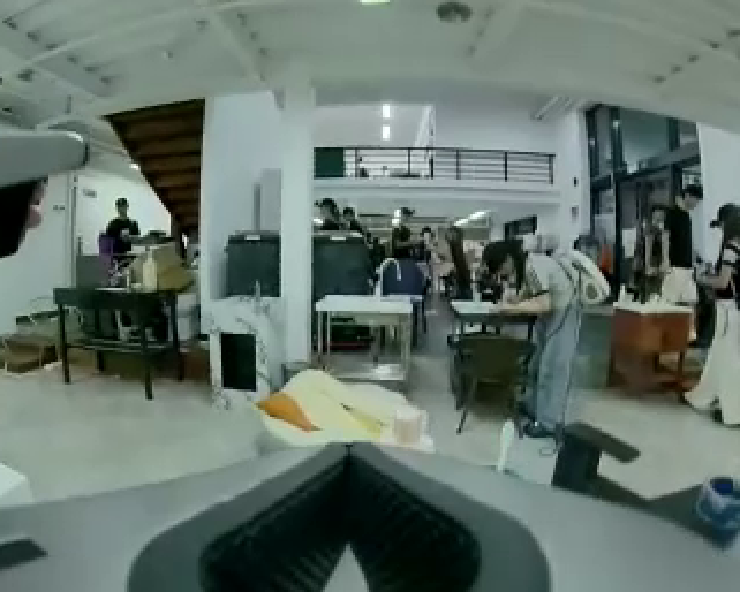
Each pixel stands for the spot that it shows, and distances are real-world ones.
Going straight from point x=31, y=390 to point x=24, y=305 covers 6.1 ft.
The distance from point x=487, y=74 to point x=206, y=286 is 9.9 ft.
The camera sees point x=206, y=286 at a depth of 9.5 ft.
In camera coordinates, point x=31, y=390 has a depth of 6.9 ft.
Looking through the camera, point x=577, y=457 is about 1.3 ft away.
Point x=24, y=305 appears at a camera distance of 10.2 ft.
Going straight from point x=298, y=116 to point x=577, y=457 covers 9.3 ft.
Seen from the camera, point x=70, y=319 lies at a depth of 9.6 ft.
